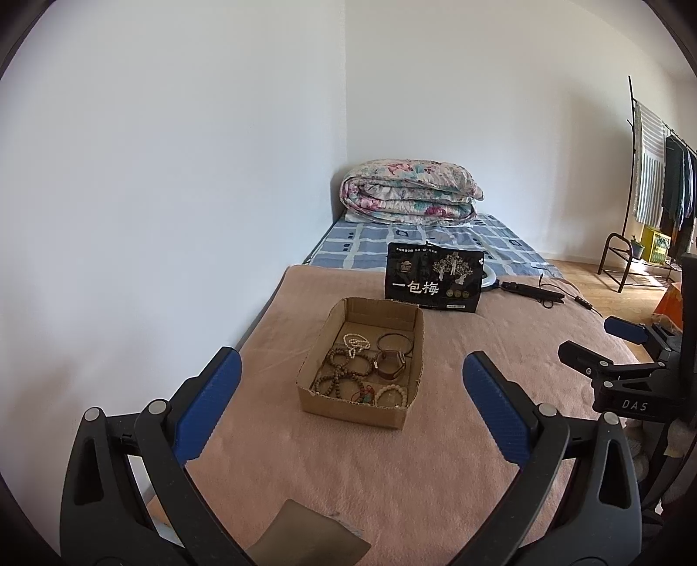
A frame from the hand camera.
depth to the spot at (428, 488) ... 24.9 centimeters
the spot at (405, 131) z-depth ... 154.0 centimeters
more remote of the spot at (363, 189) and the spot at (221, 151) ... the spot at (363, 189)
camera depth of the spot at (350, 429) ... 34.3 centimeters
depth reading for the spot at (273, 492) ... 24.5 centimeters
